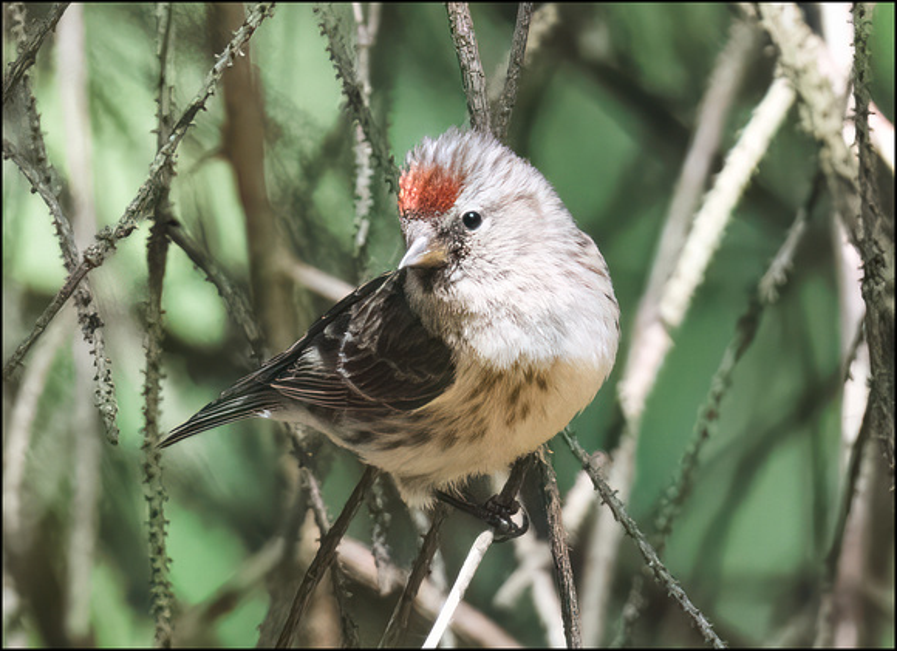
Calculate the distance from the bird @ (450, 331) to the thin twig @ (716, 402).

around 5.3 in

The bird @ (450, 331) and the point at (815, 22): which of them is farther from the lens?

the point at (815, 22)

How much more distant than the branch @ (644, 545) is the thin twig @ (716, 402)?

around 3.9 in

Not the pixel distance, the real one: how far is the point at (815, 22) from the branch @ (644, 545)?

around 7.1 in

How far do you reckon the point at (828, 548) is from the point at (402, 45)?

around 7.7 in

I'm trying to tell which is farther from the camera, the point at (370, 409) or the point at (828, 548).

the point at (828, 548)

Check whether the distance from the camera to the point at (402, 45) is below 30 in. Answer yes or no.

yes

